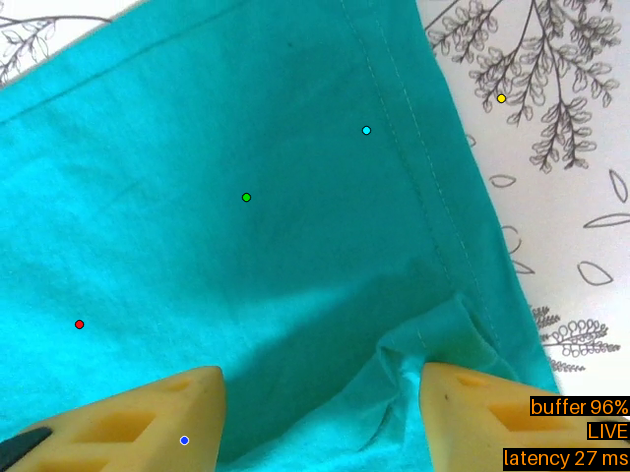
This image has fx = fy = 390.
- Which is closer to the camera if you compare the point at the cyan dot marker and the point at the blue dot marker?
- The point at the blue dot marker.
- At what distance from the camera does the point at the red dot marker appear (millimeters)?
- Roughly 125 millimetres.
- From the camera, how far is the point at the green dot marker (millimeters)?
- Roughly 115 millimetres.
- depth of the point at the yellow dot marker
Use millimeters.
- Roughly 100 millimetres.
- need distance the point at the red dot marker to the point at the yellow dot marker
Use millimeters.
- Roughly 145 millimetres.
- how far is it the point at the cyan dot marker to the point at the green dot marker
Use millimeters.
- Roughly 40 millimetres.
